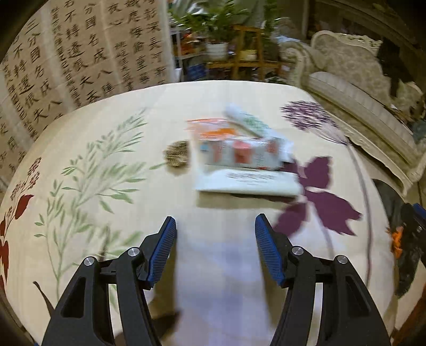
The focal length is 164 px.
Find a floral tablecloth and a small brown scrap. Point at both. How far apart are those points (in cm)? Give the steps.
Floral tablecloth: at (218, 265), depth ≈ 10.3 cm
Small brown scrap: at (176, 157), depth ≈ 15.5 cm
Offset across the image ≈ 9.1 cm
Depth offset = 15.5 - 10.3 = 5.2 cm
Distance = √(offset across the image² + depth offset²) = √(9.1² + 5.2²) = 10.5 cm
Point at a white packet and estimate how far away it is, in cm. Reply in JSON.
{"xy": [247, 182], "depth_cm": 13.3}
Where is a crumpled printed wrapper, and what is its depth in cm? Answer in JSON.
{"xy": [239, 153], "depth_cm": 14.3}
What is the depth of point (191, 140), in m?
0.184
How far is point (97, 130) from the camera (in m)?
0.218
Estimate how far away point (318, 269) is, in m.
0.061
